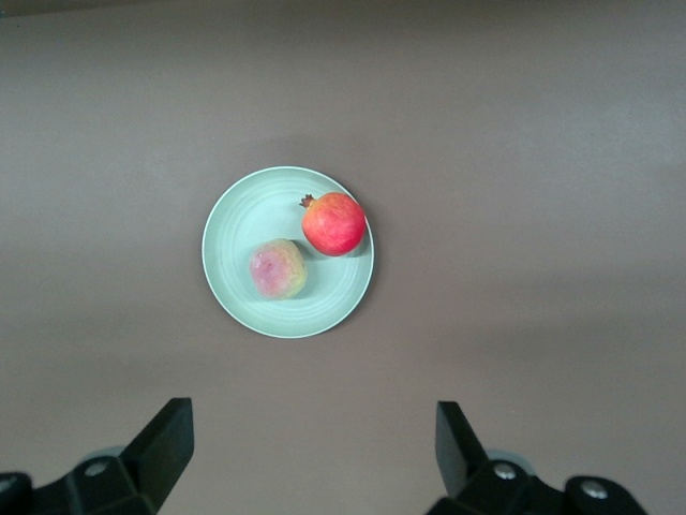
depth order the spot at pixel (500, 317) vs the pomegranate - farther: the spot at pixel (500, 317)
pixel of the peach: (279, 268)
